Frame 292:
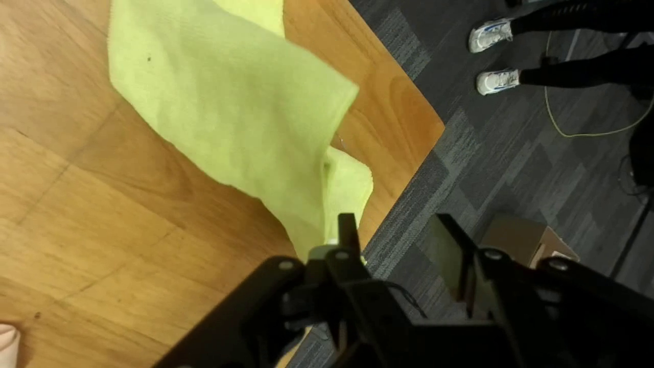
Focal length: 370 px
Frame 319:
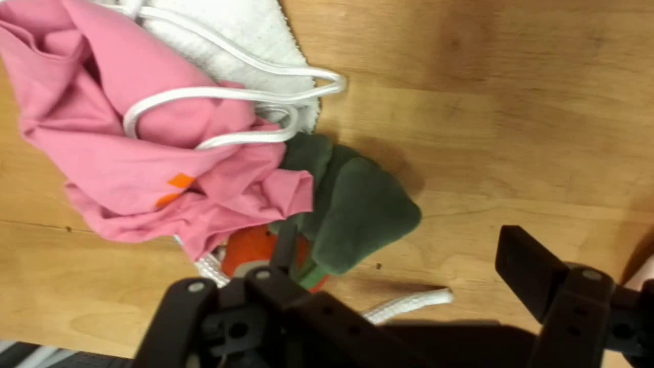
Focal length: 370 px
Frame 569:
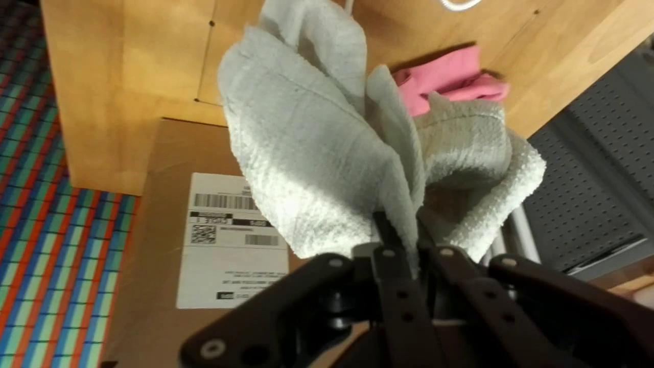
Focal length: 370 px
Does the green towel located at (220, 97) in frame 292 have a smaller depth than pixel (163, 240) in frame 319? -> yes
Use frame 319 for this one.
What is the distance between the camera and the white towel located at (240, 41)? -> 0.26 m
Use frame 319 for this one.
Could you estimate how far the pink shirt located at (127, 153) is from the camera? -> 0.25 m
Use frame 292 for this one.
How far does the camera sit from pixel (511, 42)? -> 1.70 m
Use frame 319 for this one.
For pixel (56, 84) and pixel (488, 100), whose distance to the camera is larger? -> pixel (488, 100)
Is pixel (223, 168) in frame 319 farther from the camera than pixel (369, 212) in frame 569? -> yes
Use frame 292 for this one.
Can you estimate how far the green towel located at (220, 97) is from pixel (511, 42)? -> 1.82 m
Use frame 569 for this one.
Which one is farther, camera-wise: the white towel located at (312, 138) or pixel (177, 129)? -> pixel (177, 129)
